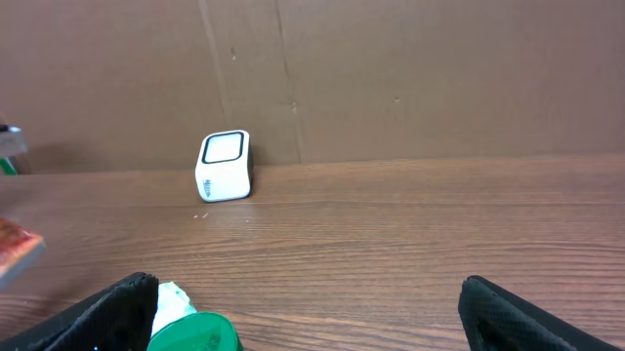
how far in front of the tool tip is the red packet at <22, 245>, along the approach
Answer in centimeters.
I'd say 17.5cm.
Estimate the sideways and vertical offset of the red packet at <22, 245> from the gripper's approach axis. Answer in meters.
Move the gripper 0.280m to the left and 0.119m down.
